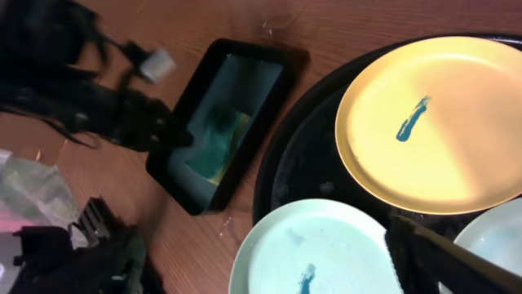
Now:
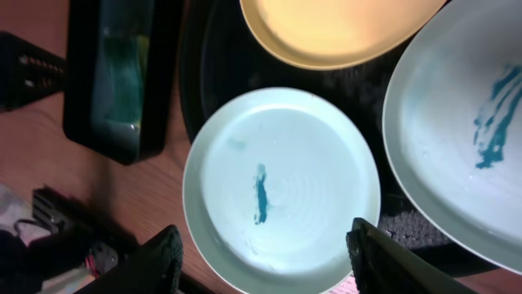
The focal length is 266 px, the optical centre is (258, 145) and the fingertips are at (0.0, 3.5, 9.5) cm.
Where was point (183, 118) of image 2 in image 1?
[254, 196]
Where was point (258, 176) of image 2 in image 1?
[306, 275]
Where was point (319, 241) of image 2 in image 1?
out of view
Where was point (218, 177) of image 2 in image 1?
[268, 260]
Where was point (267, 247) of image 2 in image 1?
out of view
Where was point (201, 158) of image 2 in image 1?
[259, 238]
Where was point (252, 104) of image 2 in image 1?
[319, 209]
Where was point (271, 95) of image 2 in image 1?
[338, 208]
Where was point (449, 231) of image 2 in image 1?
out of view
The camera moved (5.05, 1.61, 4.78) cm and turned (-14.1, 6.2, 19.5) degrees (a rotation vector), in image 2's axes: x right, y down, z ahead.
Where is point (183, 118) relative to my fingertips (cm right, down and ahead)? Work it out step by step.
In image 1: (254, 196)
Lens distortion: small
Without the rotation = (254, 196) rotated by (14.1, -6.2, -19.5) degrees = (232, 134)
Disparity in x = 232 − 183 = 49 px
Pixels from centre = 232 − 258 = -26 px
Depth = (focal length × move right − pixels from centre × move ahead) / disparity = (266 × 5.05 − (-26) × 4.78) / 49 = (1343.3 − (-124.28)) / 49 = 1467.58 / 49 = 30.0 cm
Right of the camera = (x − centre x) × depth / focal length = (183 − 258) × 30.0 / 266 = -8.5 cm
Down from the camera = (y − centre y) × depth / focal length = (118 − 145) × 30.0 / 266 = -3.0 cm
Offset = (right, down, depth) − fingertips = (-8.5, -3.0, 30.0) − (0.0, 3.5, 9.5) = (-8.5, -6.5, 20.5) cm
Between the fingers? no
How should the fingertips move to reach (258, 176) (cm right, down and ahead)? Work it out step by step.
In image 1: (306, 275)
Lens distortion: small
Without the rotation = (306, 275) rotated by (14.1, -6.2, -19.5) degrees = (301, 185)
Disparity in x = 301 − 258 = 43 px
Pixels from centre = 301 − 258 = 43 px
Depth = (focal length × move right − pixels from centre × move ahead) / disparity = (266 × 5.05 − 43 × 4.78) / 43 = (1343.3 − 205.54) / 43 = 1137.76 / 43 = 26.5 cm
Right of the camera = (x − centre x) × depth / focal length = (258 − 258) × 26.5 / 266 = 0.0 cm
Down from the camera = (y − centre y) × depth / focal length = (176 − 145) × 26.5 / 266 = 3.1 cm
Offset = (right, down, depth) − fingertips = (0.0, 3.1, 26.5) − (0.0, 3.5, 9.5) = (0.0, -0.4, 17.0) cm
Between the fingers? no
